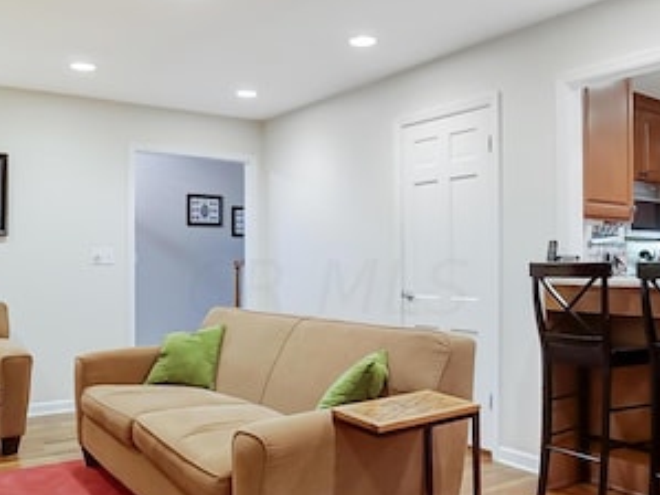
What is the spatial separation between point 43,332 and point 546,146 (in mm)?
3839

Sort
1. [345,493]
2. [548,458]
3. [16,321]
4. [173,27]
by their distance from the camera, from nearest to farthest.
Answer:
1. [345,493]
2. [548,458]
3. [173,27]
4. [16,321]

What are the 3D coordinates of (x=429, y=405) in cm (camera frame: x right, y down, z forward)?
(32, 52, 217)

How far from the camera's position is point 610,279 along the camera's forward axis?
10.4 ft

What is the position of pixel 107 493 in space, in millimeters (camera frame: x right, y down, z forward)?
(-1085, 1202, 3228)

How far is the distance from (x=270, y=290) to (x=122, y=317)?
4.36 feet

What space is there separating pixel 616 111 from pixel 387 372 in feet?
7.52

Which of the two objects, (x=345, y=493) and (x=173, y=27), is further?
(x=173, y=27)

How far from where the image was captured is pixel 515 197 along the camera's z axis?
3838 millimetres

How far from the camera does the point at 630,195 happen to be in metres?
3.93

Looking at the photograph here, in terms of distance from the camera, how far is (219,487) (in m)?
2.13

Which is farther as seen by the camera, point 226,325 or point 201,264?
point 201,264

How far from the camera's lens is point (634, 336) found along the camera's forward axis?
132 inches

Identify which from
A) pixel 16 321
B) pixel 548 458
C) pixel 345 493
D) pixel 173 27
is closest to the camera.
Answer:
pixel 345 493

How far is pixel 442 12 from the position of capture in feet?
12.0

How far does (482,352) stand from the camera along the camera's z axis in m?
4.02

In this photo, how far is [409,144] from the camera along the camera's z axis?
464 centimetres

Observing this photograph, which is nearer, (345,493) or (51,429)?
(345,493)

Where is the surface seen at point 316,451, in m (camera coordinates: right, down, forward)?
(-0.04, 0.65, 2.13)

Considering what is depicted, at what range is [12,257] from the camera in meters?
5.04

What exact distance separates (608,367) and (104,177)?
406 cm

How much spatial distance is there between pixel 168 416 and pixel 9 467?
1510 millimetres

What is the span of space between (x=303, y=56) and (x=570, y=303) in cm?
230
